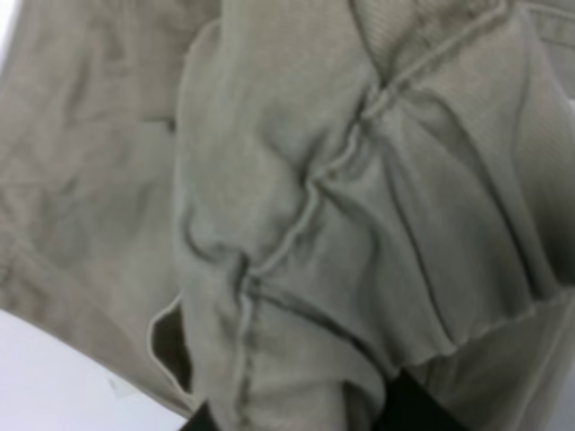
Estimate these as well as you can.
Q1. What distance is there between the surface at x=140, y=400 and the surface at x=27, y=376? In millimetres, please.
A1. Approximately 55 millimetres.

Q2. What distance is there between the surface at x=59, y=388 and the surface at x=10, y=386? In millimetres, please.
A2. Approximately 24 millimetres.

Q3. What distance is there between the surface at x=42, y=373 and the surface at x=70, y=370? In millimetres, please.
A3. Approximately 13 millimetres.

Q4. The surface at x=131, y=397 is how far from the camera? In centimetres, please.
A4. 27.1 centimetres from the camera.

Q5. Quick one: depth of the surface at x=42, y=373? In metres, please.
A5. It's roughly 0.267 metres from the lens.

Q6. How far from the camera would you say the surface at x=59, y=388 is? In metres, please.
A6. Roughly 0.268 metres from the viewpoint.

